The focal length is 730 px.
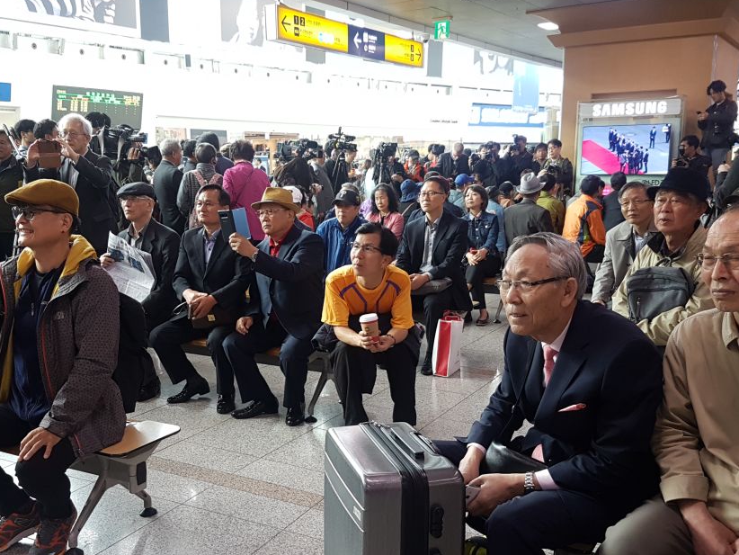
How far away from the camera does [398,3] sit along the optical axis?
38.4 ft

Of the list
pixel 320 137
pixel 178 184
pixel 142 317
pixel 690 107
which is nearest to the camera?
pixel 142 317

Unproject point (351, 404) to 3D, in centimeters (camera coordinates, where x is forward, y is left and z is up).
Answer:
(412, 10, -72)

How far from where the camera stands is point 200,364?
19.4 feet

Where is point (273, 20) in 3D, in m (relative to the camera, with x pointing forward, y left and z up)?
(10.48, 1.36, 3.63)

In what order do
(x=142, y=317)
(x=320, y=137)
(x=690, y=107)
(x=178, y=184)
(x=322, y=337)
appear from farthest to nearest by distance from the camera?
(x=320, y=137) → (x=690, y=107) → (x=178, y=184) → (x=322, y=337) → (x=142, y=317)

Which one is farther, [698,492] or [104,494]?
[104,494]

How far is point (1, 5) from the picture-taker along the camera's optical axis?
11402 mm

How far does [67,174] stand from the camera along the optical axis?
17.9 feet

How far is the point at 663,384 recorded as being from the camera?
7.12 ft

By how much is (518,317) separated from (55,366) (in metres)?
1.82

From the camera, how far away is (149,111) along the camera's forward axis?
16.4 m

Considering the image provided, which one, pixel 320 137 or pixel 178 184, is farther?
pixel 320 137

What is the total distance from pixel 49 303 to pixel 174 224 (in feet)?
14.8

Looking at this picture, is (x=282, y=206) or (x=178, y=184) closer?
(x=282, y=206)

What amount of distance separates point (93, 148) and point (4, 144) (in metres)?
1.26

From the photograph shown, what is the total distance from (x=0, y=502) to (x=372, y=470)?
1.89 m

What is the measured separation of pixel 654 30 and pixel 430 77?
46.0 ft

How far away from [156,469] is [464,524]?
2227 millimetres

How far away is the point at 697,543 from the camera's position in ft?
6.53

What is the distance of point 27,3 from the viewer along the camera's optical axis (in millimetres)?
11300

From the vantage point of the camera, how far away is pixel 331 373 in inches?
174

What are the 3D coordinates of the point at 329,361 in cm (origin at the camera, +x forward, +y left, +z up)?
(440, 24, -50)
